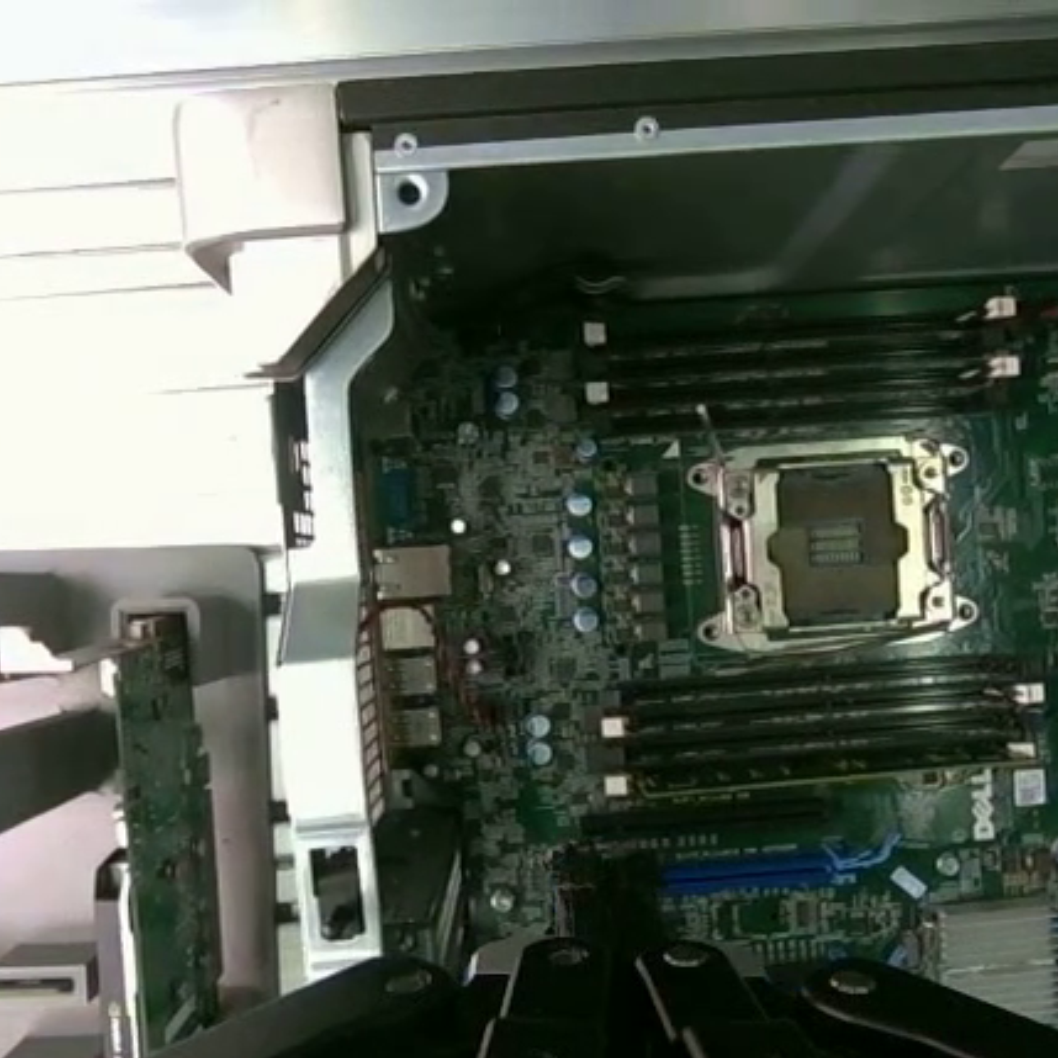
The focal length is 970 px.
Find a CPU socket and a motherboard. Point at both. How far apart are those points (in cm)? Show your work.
CPU socket: pixel (834, 541), depth ≈ 34.8 cm
Motherboard: pixel (795, 610), depth ≈ 34.9 cm
Difference across the image ≈ 2.8 cm
Depth difference = 34.9 - 34.8 = 0.1 cm
Distance = √(difference across the image² + depth difference²) = √(2.8² + 0.1²) = 2.8 cm
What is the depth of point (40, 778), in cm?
31.9
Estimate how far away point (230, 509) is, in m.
0.367
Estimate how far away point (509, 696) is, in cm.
35.0
